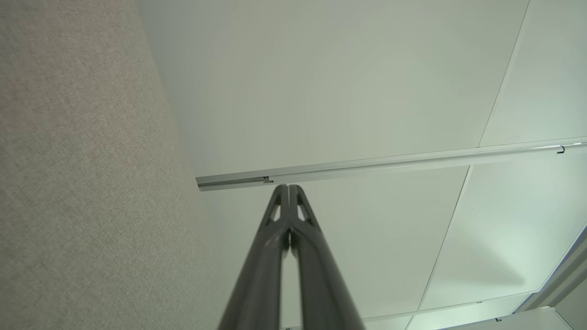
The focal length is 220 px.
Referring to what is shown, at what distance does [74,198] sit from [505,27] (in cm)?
100.9

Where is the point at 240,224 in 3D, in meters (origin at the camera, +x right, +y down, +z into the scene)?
(-0.208, 0.189, 0.876)

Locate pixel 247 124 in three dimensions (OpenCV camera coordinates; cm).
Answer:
(-13.9, -15.4, 67.8)

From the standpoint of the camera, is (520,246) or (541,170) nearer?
(541,170)

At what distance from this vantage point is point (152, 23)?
518 mm

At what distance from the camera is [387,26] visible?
588 millimetres

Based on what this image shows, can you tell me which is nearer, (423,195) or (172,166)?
(172,166)

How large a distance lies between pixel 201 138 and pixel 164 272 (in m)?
0.489

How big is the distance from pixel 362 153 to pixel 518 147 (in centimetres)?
63.5

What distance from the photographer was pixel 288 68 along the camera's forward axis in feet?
2.011

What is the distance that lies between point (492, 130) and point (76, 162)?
42.74 inches

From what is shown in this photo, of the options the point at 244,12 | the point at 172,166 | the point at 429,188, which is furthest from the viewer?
the point at 429,188

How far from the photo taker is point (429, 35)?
1.995 ft

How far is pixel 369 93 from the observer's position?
0.674 metres

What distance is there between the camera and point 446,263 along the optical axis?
115.1 cm

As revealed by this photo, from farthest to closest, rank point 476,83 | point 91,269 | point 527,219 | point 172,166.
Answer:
point 527,219
point 476,83
point 172,166
point 91,269

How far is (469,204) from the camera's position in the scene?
3.134ft

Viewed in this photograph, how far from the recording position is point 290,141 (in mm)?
725

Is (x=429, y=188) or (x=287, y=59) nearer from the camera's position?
(x=287, y=59)

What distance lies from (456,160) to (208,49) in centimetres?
90.6

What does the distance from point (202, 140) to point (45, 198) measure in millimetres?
568

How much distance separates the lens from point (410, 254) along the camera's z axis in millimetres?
1082

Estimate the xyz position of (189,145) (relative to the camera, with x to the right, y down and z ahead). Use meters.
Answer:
(-0.319, -0.094, 0.685)
